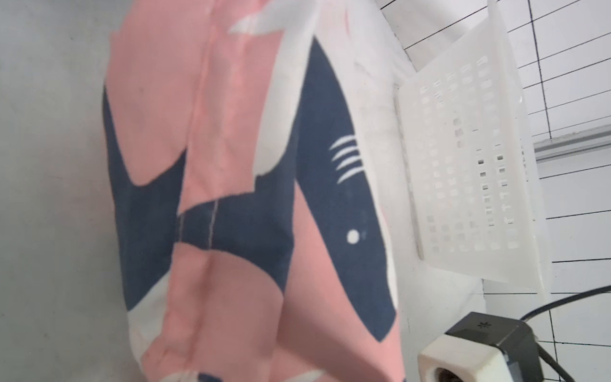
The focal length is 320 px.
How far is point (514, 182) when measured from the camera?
0.383 meters

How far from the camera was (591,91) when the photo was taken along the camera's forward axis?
60.1 cm

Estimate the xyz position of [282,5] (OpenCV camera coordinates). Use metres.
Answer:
(-0.005, -0.037, 0.073)

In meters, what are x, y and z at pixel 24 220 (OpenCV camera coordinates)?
(-0.087, 0.008, 0.088)

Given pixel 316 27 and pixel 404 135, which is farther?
pixel 404 135

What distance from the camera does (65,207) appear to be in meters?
0.097

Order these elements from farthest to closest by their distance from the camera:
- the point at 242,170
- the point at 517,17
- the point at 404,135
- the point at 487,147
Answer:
1. the point at 517,17
2. the point at 404,135
3. the point at 487,147
4. the point at 242,170

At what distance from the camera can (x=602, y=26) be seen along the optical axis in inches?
20.00

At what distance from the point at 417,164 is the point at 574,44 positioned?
0.304m

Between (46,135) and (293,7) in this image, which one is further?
(46,135)

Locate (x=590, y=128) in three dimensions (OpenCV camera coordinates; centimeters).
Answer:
(50.2, -10.1, 66.7)

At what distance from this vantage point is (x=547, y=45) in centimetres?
55.0

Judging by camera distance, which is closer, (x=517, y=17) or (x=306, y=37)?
(x=306, y=37)

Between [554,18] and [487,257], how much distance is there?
1.107 ft

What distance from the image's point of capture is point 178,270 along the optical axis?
0.070 m

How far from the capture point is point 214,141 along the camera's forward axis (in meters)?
0.069

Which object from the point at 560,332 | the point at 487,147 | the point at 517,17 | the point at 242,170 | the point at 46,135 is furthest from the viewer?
the point at 560,332

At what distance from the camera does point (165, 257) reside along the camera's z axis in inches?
2.86

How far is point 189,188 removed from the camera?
7.0 cm

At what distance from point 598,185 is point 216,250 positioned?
814mm

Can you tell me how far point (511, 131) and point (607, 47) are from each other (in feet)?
0.892

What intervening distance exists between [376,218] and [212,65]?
51mm
